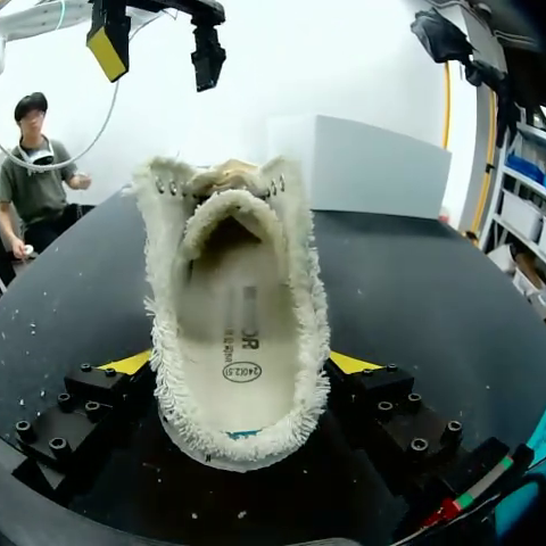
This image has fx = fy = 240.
I'm curious how wide the shoe at (234, 286) is. Answer in a sentence. My estimate is 0.072 m.
What's the range from the camera to the shoe at (234, 286)? Answer in a sentence. I'd say 0.135 m.
the depth at the pale insole at (237, 329)? Answer in a sentence. I'd estimate 0.118 m.
